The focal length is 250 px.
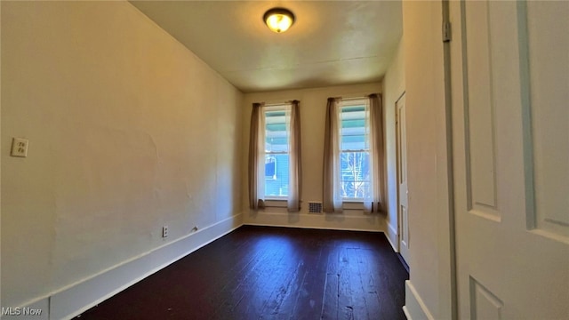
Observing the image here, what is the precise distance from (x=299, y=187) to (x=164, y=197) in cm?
243

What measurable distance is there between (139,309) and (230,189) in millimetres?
2666

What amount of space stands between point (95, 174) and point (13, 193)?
0.55m

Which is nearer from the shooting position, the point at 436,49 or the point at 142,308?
the point at 436,49

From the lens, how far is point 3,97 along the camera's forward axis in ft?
4.92

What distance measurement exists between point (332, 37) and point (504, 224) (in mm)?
2817

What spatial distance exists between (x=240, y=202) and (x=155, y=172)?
7.81 feet

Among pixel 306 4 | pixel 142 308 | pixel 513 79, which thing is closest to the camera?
pixel 513 79

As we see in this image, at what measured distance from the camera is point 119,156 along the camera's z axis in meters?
2.30

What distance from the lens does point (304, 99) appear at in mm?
4824

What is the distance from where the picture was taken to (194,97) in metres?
3.49

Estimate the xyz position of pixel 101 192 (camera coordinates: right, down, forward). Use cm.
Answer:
(-156, 28, 213)

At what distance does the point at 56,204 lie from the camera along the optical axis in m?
1.79

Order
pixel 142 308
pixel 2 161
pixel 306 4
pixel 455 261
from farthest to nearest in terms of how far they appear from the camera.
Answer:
pixel 306 4, pixel 142 308, pixel 2 161, pixel 455 261

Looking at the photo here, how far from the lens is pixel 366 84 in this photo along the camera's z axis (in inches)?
179

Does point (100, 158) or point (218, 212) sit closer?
point (100, 158)

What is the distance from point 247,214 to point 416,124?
3.92 m

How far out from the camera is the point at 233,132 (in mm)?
4680

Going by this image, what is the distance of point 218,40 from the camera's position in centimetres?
307

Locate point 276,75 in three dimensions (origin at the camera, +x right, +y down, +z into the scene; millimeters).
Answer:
(-141, -1417, 4156)

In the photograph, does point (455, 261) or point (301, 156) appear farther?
point (301, 156)

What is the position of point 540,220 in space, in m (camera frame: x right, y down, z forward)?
(0.61, 0.14, 0.59)

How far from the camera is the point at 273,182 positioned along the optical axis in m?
4.94
